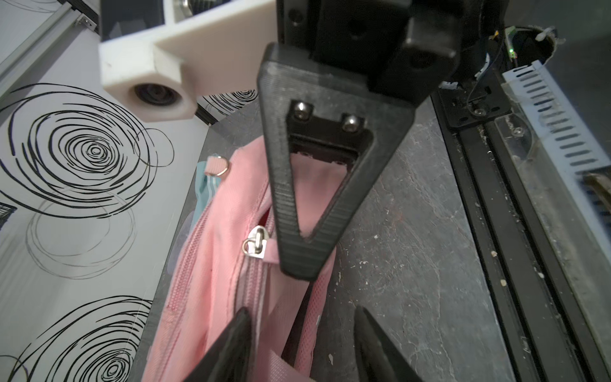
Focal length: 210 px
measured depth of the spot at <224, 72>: 112 millimetres.
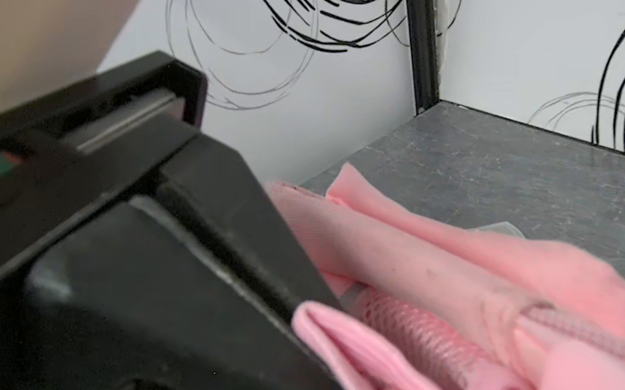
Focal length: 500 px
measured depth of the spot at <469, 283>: 94 millimetres.
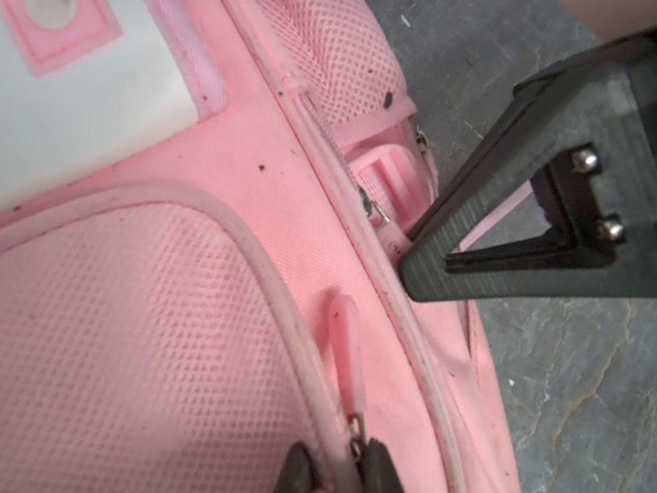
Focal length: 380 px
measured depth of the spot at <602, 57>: 100 millimetres.
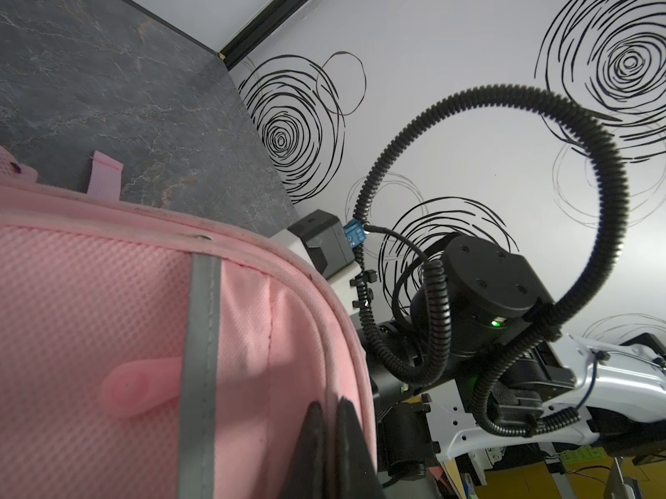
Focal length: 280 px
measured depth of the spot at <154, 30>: 457 millimetres.
